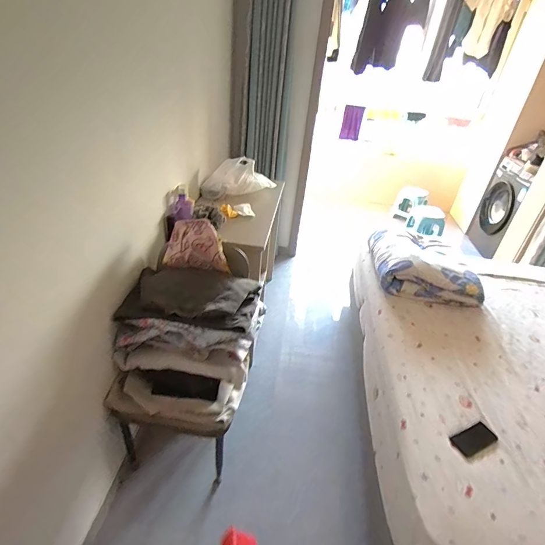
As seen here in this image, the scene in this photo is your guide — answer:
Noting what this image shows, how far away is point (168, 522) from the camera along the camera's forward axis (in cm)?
124.3

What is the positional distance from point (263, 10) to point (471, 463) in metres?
2.19

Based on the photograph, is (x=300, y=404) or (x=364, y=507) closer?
(x=364, y=507)

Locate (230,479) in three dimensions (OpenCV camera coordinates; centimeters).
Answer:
(-16.9, 84.1, 138.2)

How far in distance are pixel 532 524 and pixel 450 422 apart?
12.05 inches

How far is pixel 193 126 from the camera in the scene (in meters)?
1.55

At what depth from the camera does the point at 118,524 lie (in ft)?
4.04

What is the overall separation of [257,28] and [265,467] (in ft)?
7.13

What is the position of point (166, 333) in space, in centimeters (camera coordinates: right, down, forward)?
(-33.3, 19.2, 107.1)

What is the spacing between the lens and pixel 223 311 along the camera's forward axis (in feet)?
3.62

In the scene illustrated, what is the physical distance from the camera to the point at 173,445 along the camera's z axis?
1392mm

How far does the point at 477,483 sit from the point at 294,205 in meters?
1.93

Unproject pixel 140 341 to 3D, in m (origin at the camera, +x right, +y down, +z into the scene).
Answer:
(-0.429, 0.225, 1.107)

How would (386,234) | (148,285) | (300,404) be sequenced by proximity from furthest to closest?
1. (386,234)
2. (300,404)
3. (148,285)

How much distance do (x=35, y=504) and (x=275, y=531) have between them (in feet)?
2.62

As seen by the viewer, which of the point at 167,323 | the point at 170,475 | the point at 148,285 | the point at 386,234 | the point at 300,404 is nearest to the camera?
the point at 167,323

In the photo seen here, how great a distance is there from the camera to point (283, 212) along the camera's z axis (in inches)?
97.46

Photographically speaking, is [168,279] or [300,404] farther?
[300,404]

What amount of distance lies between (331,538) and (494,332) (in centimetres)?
110.2

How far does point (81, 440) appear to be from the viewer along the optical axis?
3.666 feet

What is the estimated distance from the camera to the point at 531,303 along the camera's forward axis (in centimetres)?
178.1

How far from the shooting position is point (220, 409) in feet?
3.75
